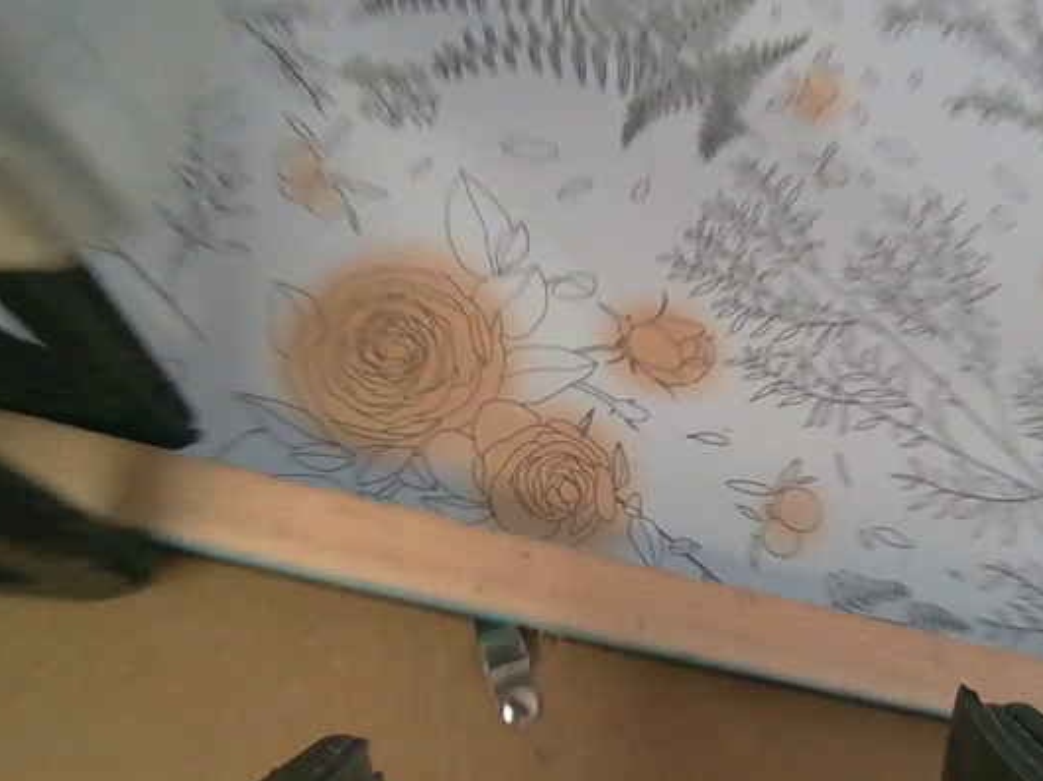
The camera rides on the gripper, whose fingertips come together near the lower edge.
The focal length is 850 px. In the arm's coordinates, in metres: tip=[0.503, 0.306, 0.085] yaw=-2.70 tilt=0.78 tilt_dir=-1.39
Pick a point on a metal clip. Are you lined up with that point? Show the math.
Metal clip: pixel (502, 648)
Spot straight below the gripper: (585, 768)
Gap right in the picture ~ -0.016 m
Gap up in the picture ~ 0.021 m
Picture right, in the arm's axes = (cos(yaw), sin(yaw)) = (cos(-2.70), sin(-2.70)) = (-0.904, -0.427)
Picture up, in the arm's axes = (-sin(yaw), cos(yaw)) = (0.427, -0.904)
Move = gap right * picture right + gap up * picture up = -0.016 * (-0.904, -0.427) + 0.021 * (0.427, -0.904) = (0.023, -0.012) m
New position = tip + move = (0.503, 0.306) + (0.023, -0.012) = (0.526, 0.294) m
Length of the move = sqrt(0.023**2 + (-0.012)**2) = 0.026 m
Lined up (within 0.02 m)? 0.026 >= 0.02, so no
